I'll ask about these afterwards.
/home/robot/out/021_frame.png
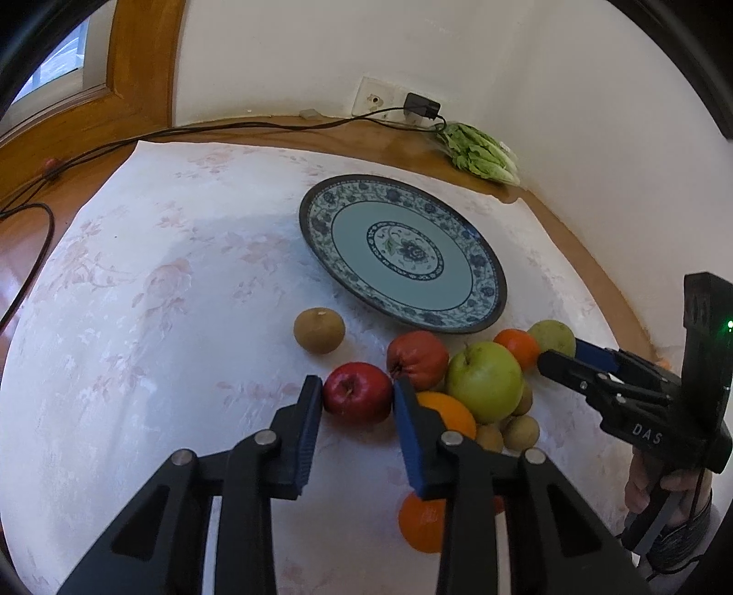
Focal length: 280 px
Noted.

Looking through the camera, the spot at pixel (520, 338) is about 0.167 m away.
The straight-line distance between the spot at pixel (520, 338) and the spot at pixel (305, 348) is 0.140 m.
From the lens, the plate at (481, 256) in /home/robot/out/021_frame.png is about 0.238 m away.
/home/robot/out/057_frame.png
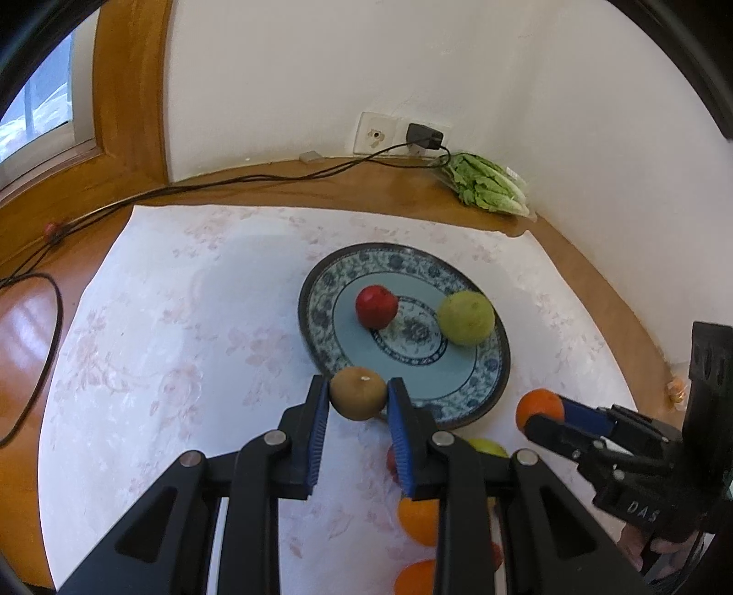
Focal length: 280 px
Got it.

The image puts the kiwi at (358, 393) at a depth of 0.113 m.
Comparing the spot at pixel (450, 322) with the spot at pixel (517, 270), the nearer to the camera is the spot at pixel (450, 322).
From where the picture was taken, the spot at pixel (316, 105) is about 0.364 m away.
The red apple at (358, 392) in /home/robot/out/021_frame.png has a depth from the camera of 0.111 m.
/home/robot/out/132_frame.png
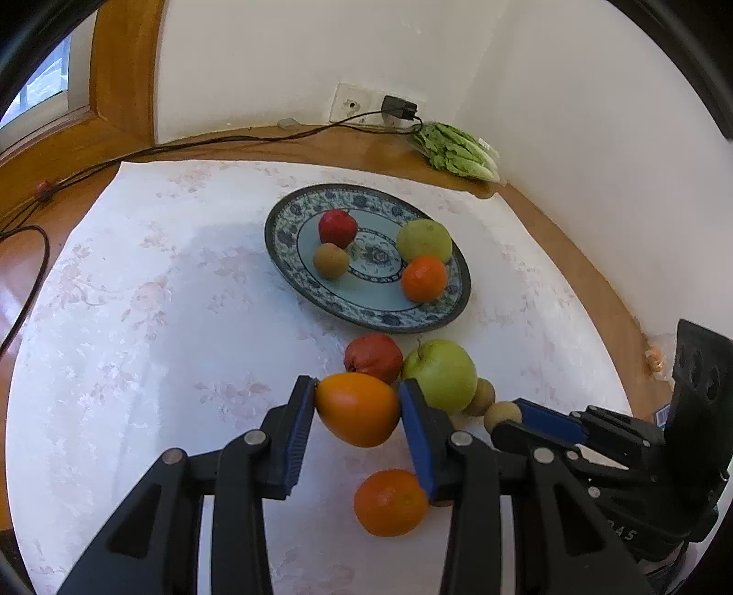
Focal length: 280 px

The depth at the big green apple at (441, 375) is 0.140 m.
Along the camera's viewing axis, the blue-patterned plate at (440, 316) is 0.200 m out.
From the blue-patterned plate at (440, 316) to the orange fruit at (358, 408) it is 0.117 m.
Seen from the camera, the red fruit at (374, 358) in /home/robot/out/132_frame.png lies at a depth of 0.149 m.
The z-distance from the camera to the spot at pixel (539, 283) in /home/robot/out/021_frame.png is 0.275 m.
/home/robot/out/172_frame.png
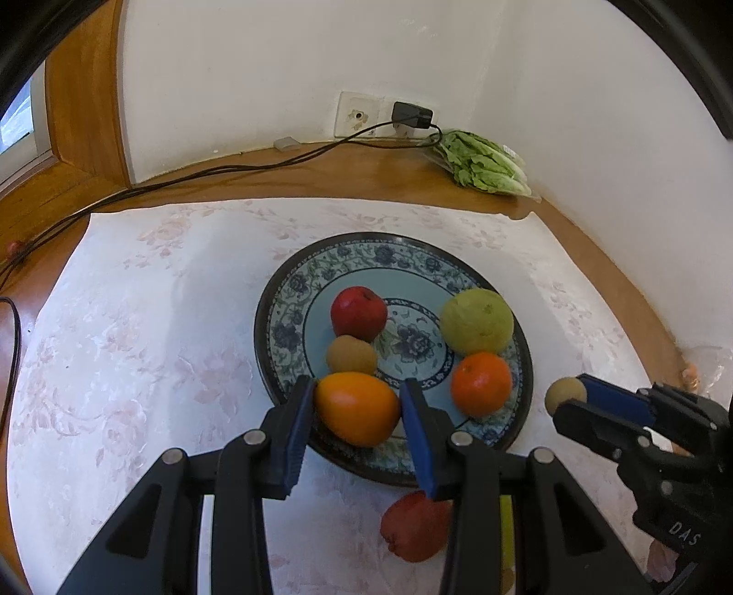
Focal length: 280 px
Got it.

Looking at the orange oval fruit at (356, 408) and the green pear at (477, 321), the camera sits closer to the orange oval fruit.
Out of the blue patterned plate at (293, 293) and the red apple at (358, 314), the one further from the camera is the blue patterned plate.
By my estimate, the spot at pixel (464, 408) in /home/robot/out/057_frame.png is 0.176 m from the camera.
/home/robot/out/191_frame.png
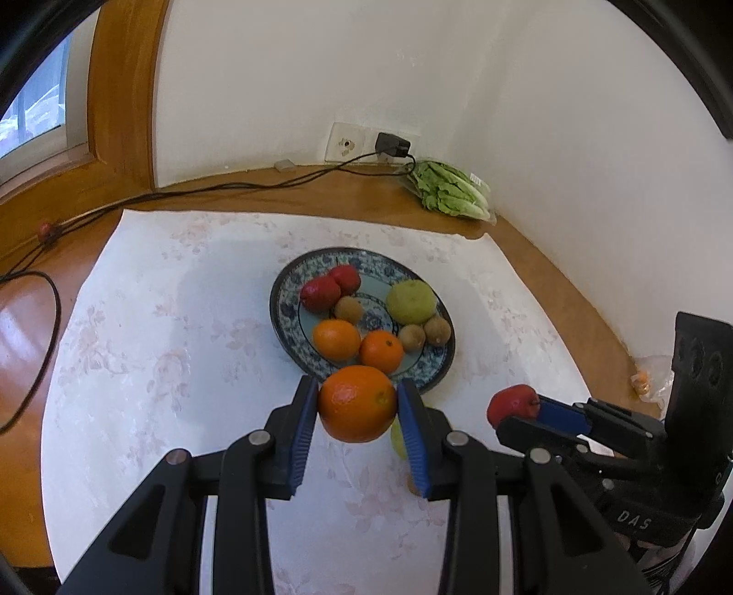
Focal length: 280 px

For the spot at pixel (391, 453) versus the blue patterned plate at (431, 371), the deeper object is the blue patterned plate at (431, 371).
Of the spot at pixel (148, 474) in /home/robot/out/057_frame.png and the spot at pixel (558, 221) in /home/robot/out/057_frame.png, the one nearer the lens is the spot at pixel (148, 474) in /home/robot/out/057_frame.png.
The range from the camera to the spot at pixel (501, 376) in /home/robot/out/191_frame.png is 0.274 m.
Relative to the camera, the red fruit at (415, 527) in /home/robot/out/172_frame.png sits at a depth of 0.087 m.
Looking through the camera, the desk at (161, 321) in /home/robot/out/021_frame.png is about 0.126 m away.
